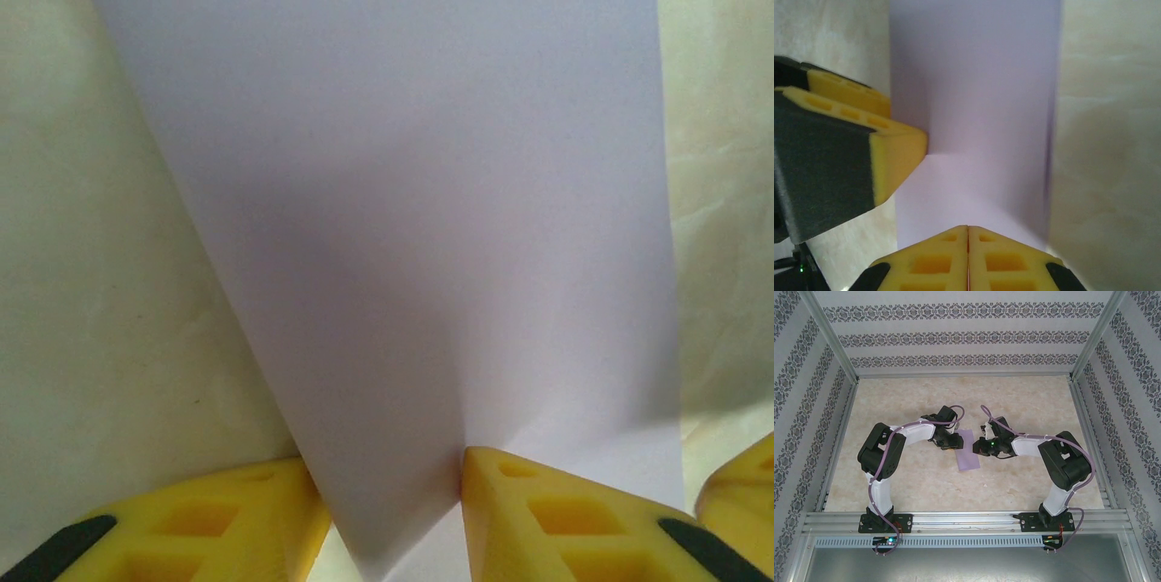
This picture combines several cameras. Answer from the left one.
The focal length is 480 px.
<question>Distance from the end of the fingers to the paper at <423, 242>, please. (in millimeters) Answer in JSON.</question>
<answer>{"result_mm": 47}</answer>
